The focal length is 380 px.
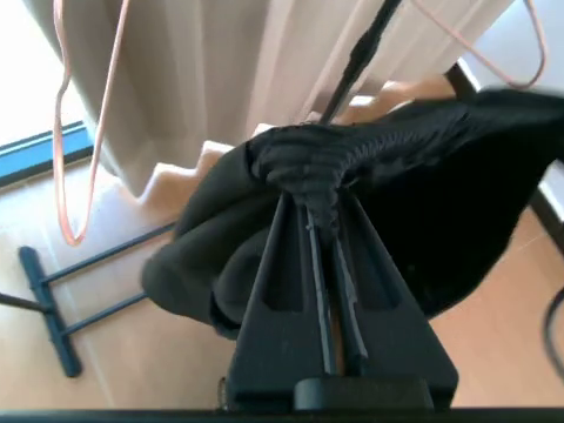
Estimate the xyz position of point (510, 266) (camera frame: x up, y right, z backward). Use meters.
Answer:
(-0.222, 0.928, -1.518)

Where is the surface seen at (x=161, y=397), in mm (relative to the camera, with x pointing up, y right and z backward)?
(-551, -355, -1126)

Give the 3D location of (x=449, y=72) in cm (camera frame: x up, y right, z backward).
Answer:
(61.8, 74.2, -166.8)

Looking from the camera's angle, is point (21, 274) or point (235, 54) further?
point (21, 274)

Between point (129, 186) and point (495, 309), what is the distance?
1388mm

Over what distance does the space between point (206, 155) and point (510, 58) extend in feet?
3.899

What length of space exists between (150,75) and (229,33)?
0.189 meters

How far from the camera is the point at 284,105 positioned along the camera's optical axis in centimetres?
126.7

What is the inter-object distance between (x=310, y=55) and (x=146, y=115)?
458mm

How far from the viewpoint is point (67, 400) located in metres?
1.075

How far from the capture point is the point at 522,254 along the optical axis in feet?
5.076

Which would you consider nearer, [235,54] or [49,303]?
[235,54]

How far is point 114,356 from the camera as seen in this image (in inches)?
44.56

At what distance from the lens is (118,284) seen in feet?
3.889

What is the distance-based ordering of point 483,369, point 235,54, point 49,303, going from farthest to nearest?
1. point 483,369
2. point 49,303
3. point 235,54

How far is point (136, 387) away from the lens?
3.679 feet

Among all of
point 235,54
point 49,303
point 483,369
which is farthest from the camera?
point 483,369

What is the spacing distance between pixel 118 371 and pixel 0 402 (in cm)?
29.5

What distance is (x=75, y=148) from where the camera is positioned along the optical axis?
3.847 ft

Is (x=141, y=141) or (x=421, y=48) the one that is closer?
(x=141, y=141)

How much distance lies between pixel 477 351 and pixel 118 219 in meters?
1.352

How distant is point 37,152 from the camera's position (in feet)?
3.768

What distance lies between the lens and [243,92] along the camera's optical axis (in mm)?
1025
